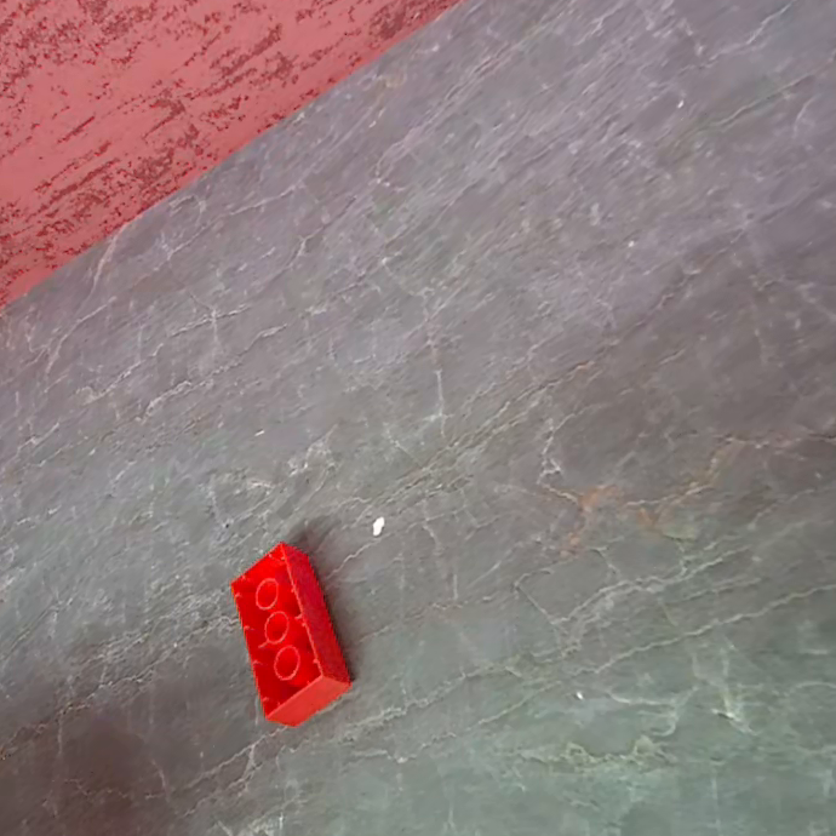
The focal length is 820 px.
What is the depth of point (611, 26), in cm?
37.7
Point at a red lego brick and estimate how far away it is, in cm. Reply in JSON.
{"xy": [278, 596], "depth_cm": 34.6}
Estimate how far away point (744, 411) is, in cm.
27.7
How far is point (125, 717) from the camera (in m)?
0.405
